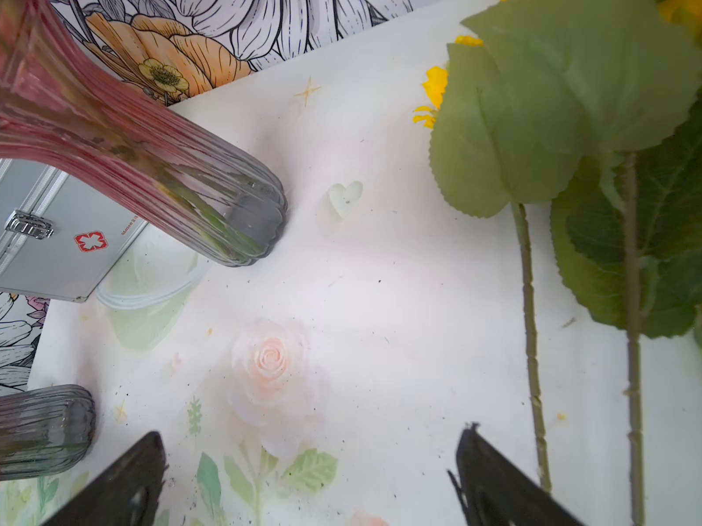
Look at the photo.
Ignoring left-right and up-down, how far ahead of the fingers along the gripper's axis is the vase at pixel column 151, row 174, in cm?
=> 14.1 cm from the fingertips.
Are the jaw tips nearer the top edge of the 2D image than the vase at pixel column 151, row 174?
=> No.
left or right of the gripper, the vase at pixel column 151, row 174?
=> For the vase at pixel column 151, row 174, it's left.
